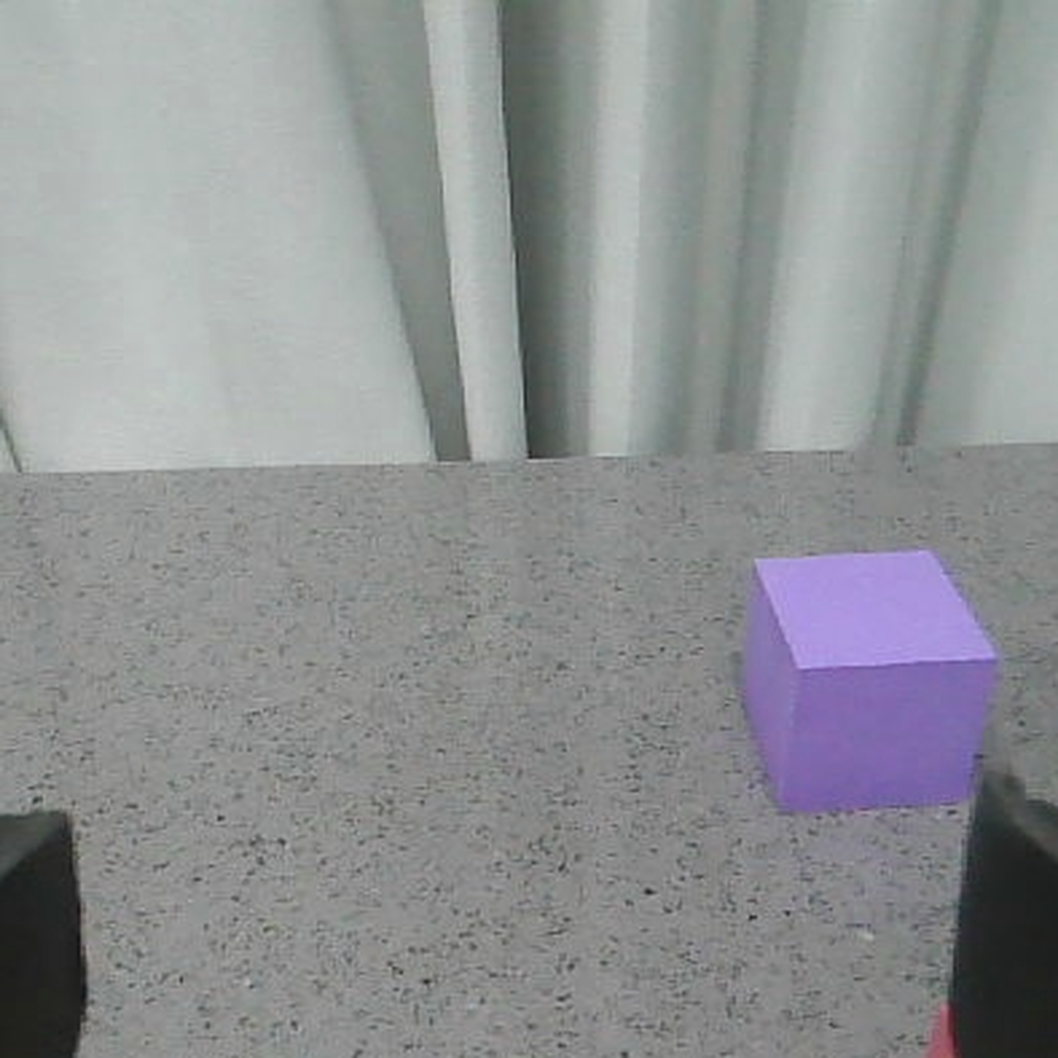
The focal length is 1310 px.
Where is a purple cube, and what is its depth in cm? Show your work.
Location: (871, 664)
Edge pixels: (862, 553), (875, 808)
Size in the image = √((875 − 862)² + (808 − 553)²) = 255 px
Real size ≈ 8.3 cm
Distance = focal length × real size ÷ size in the image = 1310 × 8.3 ÷ 255 = 42.6 cm
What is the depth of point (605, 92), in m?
0.555
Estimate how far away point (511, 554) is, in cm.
55.7
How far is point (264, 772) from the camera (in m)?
0.449
